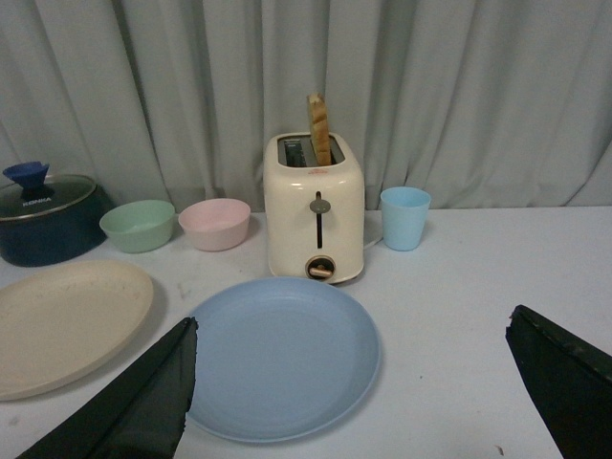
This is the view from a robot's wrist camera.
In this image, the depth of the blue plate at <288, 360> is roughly 41.2 centimeters.
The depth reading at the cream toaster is 44.4 centimeters.
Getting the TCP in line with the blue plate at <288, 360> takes 2.8 centimeters to the left and 25.6 centimeters down.
